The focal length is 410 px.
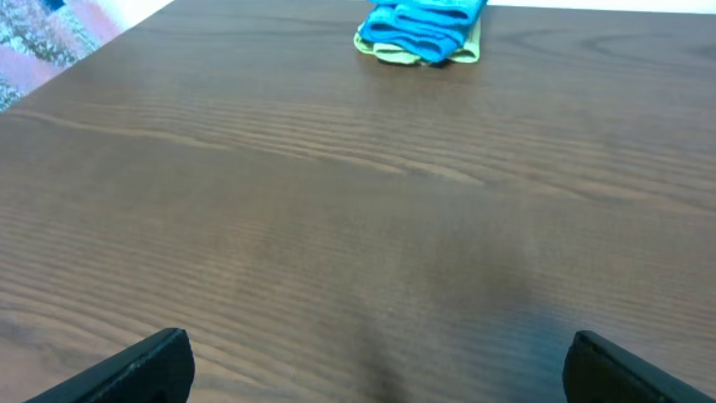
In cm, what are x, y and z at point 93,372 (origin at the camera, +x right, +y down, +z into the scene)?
(-4.6, 3.0, 7.1)

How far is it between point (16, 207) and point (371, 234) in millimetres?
295

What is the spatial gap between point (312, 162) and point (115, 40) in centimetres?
40.6

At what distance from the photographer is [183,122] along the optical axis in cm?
40.7

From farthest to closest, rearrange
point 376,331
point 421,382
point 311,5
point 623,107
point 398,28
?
point 311,5 > point 398,28 > point 623,107 > point 376,331 > point 421,382

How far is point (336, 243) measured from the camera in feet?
0.927

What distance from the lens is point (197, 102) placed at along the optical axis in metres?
0.429

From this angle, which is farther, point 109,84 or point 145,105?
point 109,84

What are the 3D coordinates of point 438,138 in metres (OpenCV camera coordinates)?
(0.070, -0.055, 0.351)

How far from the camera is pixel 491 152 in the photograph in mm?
333

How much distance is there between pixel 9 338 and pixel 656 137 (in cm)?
48.8

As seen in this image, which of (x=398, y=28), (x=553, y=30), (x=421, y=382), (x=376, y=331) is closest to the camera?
(x=421, y=382)

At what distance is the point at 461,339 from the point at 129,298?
0.211 meters

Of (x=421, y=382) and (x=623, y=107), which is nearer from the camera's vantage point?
(x=421, y=382)

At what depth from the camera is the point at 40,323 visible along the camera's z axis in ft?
0.856

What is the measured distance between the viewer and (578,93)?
14.93 inches

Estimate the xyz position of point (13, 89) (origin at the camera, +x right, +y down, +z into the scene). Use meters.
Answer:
(-0.582, -0.189, 0.708)

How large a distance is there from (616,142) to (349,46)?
304 mm

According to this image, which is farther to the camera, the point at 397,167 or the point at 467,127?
the point at 467,127

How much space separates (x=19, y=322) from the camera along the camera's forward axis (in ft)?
0.864

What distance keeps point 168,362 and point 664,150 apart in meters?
0.373

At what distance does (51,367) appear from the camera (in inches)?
9.45

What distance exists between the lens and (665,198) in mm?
281
